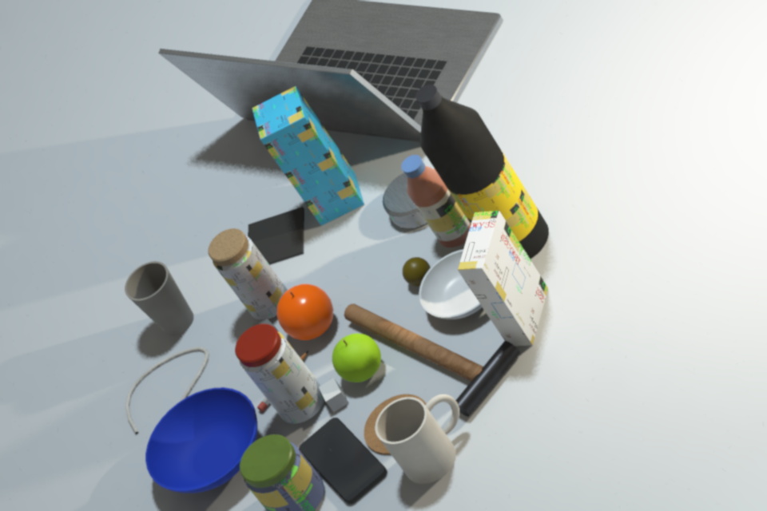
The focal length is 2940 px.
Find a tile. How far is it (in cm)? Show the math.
Position in the image: (280, 235)
Edge pixels: (255, 245), (303, 230)
Apparent size = √((303 - 255)² + (245 - 230)²) = 50 px
Physical size ≈ 7.6 cm
Depth = focal length · physical size / apparent size = 2940 · 7.6 / 50 = 446.9 cm
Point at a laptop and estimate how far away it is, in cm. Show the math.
Position in the image: (363, 45)
Edge pixels: (160, 50), (469, 78)
Apparent size = √((469 - 160)² + (78 - 50)²) = 310 px
Physical size ≈ 44.7 cm
Depth = focal length · physical size / apparent size = 2940 · 44.7 / 310 = 423.9 cm
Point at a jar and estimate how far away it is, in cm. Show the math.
Position in the image: (280, 475)
Edge pixels: (256, 497), (305, 459)
Apparent size = √((305 - 256)² + (497 - 459)²) = 62 px
Physical size ≈ 8.1 cm
Depth = focal length · physical size / apparent size = 2940 · 8.1 / 62 = 384.1 cm
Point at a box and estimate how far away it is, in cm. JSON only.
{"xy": [502, 278], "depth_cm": 381.0}
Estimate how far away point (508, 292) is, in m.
3.822
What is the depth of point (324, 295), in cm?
403.0
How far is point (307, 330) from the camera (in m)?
4.017
